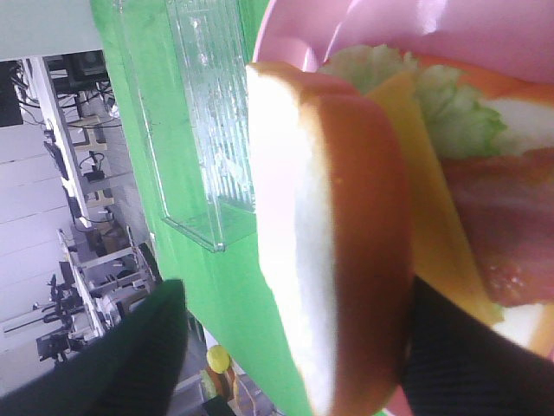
> move needed by the fingertips to reach the white bread slice seen at (330, 169), gripper frame
[cm] No need to be exact.
It's 1 cm right, 4 cm up and 1 cm back.
